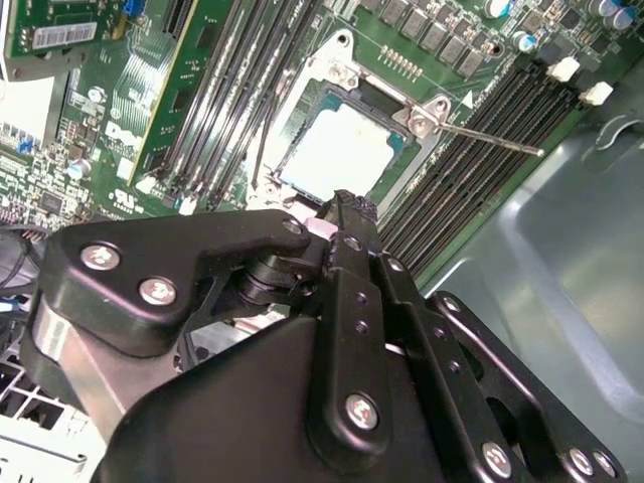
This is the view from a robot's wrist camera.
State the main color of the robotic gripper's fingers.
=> Black
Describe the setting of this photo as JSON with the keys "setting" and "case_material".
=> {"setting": "inside an open computer case", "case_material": "metal"}
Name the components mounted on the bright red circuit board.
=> The board is green, not red.
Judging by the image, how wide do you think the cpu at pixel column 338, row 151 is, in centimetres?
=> 4.3 centimeters.
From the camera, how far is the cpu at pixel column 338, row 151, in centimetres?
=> 19.9 centimeters.
